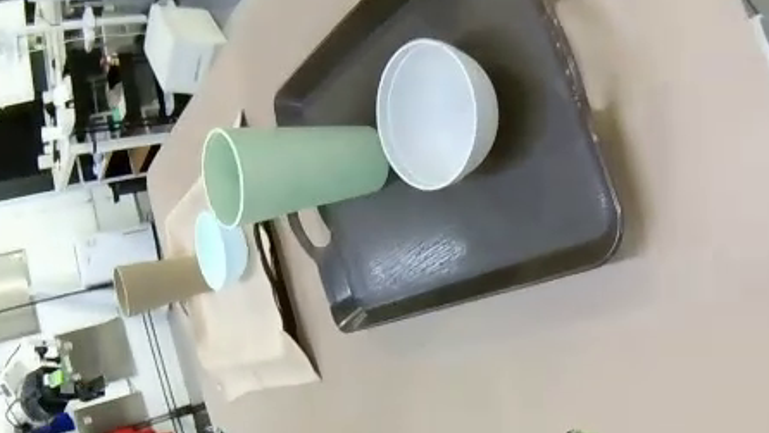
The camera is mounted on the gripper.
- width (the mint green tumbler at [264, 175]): 72 mm
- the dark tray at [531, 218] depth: 469 mm
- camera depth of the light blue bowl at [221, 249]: 846 mm
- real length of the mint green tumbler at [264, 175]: 171 mm
